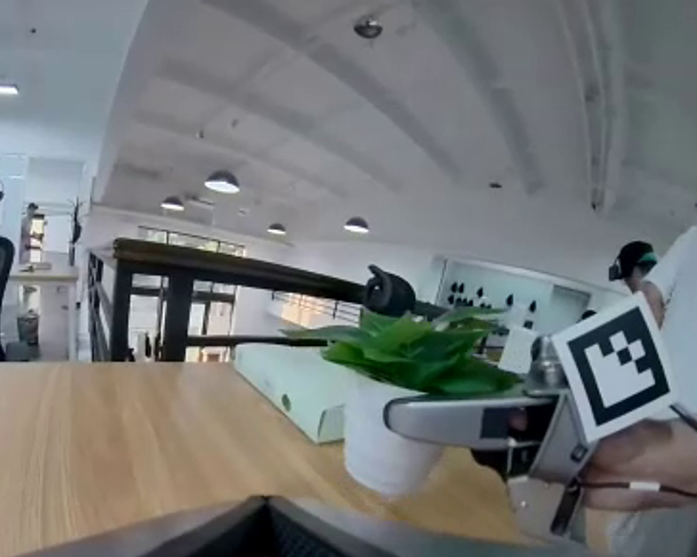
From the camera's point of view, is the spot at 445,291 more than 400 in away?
No.
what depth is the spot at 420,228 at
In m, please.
6.523
